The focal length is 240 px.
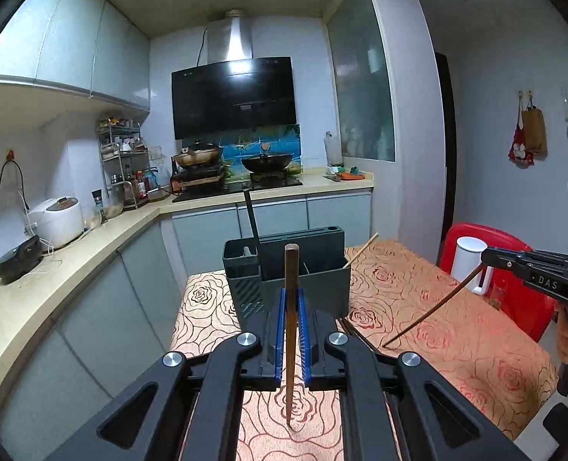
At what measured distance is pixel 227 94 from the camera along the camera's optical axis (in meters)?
1.377

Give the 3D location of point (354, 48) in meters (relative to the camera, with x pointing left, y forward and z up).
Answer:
(-0.426, 1.084, 1.128)

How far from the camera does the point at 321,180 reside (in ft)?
4.543

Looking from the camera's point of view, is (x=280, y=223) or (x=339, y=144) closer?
(x=280, y=223)

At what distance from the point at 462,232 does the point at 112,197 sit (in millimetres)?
1889

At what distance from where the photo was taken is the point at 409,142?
3.019ft

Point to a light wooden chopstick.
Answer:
[290, 388]

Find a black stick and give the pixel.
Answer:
(253, 228)

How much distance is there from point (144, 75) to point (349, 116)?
154.8 centimetres

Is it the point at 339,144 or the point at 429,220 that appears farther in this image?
the point at 339,144

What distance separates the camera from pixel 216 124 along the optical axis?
1.444 metres

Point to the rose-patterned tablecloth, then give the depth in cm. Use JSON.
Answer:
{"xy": [441, 327], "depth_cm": 34.4}

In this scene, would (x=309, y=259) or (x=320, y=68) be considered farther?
(x=320, y=68)

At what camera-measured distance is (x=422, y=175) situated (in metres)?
0.976

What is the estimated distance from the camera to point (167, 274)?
1.181 metres

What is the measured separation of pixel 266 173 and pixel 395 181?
76.1 centimetres

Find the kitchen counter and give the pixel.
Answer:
(79, 250)

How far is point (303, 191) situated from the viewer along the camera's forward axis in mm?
1224

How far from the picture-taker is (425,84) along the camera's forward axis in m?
0.828

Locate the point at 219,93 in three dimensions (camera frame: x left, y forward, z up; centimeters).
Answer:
(43.8, 136.5, 93.2)

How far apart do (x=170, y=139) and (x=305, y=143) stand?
3.358 ft
